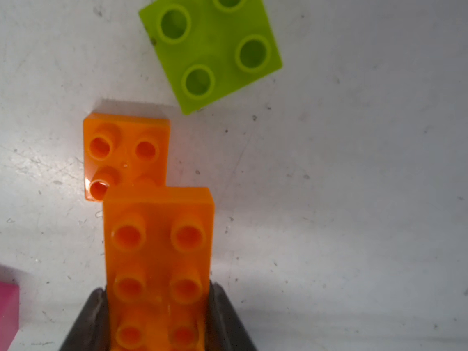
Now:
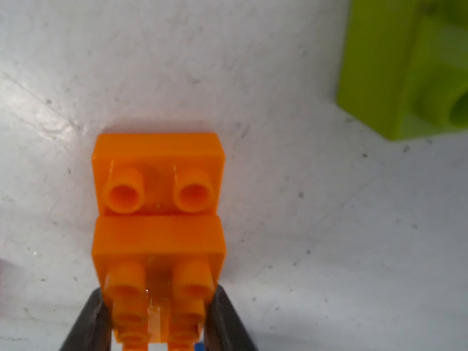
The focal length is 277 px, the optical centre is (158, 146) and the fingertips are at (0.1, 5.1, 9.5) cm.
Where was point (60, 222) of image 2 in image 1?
[45, 231]
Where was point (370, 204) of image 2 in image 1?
[255, 166]
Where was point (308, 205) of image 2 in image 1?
[208, 179]
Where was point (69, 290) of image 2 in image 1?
[68, 289]
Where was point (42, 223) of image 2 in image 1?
[34, 234]
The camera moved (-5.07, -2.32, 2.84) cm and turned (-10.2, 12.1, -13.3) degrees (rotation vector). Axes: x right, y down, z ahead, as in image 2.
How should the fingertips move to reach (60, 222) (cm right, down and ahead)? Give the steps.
Match in image 1: (45, 231)
Lens distortion: small
Without the rotation = (45, 231) rotated by (10.2, -12.1, 13.3) degrees = (-39, 149)
Parallax in x = -39 - 60 = -99 px
Pixels from centre = -39 - 158 = -197 px
Depth = (focal length * move right - pixels from centre * move ahead) / parallax = (277 * (-5.07) - (-197) * 2.84) / (-99) = (-1404.39 - (-559.48)) / (-99) = -844.91 / (-99) = 8.5 cm
Right of the camera = (x - centre x) * depth / focal length = (60 - 158) * 8.5 / 277 = -3.0 cm
Down from the camera = (y - centre y) * depth / focal length = (222 - 146) * 8.5 / 277 = 2.3 cm
Offset = (right, down, depth) - fingertips = (-3.0, 2.3, 8.5) - (0.1, 5.1, 9.5) = (-3.1, -2.8, -1.0) cm
Between the fingers? no
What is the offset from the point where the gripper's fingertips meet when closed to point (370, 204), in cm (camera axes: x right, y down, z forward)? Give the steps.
Match in image 1: (255, 166)
Lens distortion: small
Without the rotation = (255, 166) rotated by (10.2, -12.1, 13.3) degrees = (192, 131)
Parallax in x = 192 - 370 = -178 px
Pixels from centre = 192 - 158 = 34 px
Depth = (focal length * move right - pixels from centre * move ahead) / parallax = (277 * (-5.07) - 34 * 2.84) / (-178) = (-1404.39 - 96.56) / (-178) = -1500.95 / (-178) = 8.4 cm
Right of the camera: about 6.5 cm
Down from the camera: about 1.6 cm
Offset = (right, down, depth) - fingertips = (6.5, 1.6, 8.4) - (0.1, 5.1, 9.5) = (6.4, -3.5, -1.1) cm
Between the fingers? no
